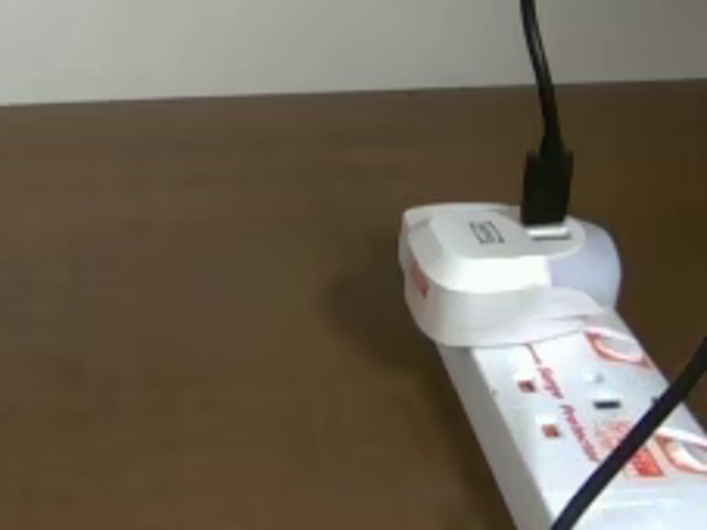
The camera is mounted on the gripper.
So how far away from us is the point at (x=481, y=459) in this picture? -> ~37.0 centimetres.
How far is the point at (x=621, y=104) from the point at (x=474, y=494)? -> ~35.5 centimetres.
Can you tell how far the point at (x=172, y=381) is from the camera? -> ~38.6 centimetres.
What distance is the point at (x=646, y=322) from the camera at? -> ~45.2 centimetres.
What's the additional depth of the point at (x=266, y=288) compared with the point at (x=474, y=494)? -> ~9.1 centimetres.
